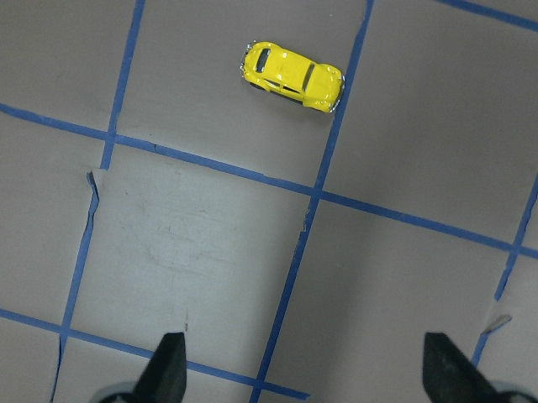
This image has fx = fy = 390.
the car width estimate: 0.045 m.
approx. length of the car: 0.112 m.
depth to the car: 0.401 m.
